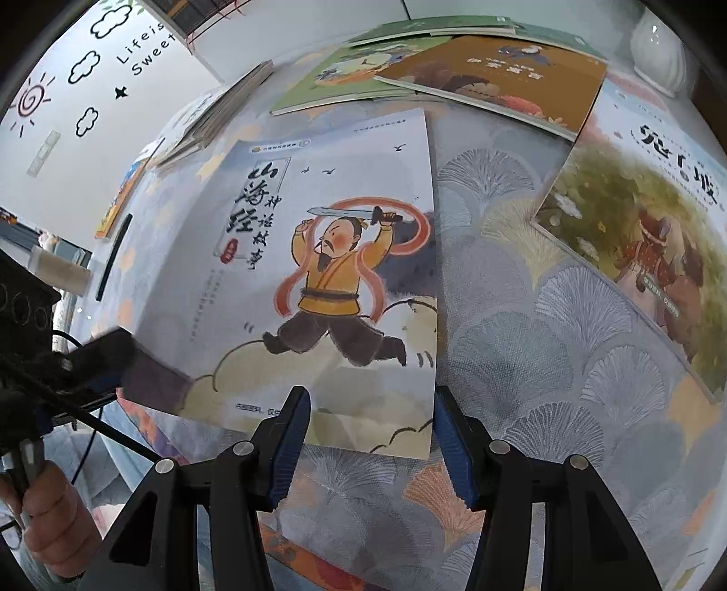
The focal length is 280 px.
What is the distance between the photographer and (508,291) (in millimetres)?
113

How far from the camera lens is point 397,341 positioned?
12.7cm

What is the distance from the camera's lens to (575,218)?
0.104 metres

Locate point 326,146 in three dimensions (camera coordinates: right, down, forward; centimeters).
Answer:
(-2.9, -13.0, 18.1)

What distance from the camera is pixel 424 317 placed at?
125 mm

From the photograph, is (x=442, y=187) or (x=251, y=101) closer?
(x=442, y=187)

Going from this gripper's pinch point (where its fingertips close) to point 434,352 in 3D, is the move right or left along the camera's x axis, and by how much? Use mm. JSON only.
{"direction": "right", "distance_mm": 29}

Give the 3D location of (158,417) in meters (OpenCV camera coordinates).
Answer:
(-0.171, 0.082, 0.175)

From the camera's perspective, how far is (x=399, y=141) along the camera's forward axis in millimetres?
157

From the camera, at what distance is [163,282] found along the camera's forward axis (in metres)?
0.212

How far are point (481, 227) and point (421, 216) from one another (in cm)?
3.2

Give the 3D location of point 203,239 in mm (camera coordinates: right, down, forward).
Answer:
(-136, -67, 203)

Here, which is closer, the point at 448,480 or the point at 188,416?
the point at 448,480

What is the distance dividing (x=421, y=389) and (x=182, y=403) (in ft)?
0.523

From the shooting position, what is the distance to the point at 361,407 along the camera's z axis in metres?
0.125

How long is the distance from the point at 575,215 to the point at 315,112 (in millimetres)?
224

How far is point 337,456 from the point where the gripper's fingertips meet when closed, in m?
0.033

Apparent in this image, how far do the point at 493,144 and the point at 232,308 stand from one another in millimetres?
194

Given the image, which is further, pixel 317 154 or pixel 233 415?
pixel 317 154

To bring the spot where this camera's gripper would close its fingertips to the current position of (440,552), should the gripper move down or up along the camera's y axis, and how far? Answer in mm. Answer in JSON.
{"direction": "down", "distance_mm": 73}

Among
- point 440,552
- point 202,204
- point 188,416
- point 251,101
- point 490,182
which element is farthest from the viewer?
point 251,101

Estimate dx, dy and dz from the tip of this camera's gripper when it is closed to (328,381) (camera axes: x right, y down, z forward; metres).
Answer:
(-0.018, -0.006, 0.004)

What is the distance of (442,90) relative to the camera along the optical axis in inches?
5.50

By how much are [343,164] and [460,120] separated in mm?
87

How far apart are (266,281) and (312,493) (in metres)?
0.124

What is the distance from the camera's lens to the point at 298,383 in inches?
5.44

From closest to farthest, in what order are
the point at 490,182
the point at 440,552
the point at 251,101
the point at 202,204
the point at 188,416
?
the point at 440,552 → the point at 490,182 → the point at 188,416 → the point at 202,204 → the point at 251,101
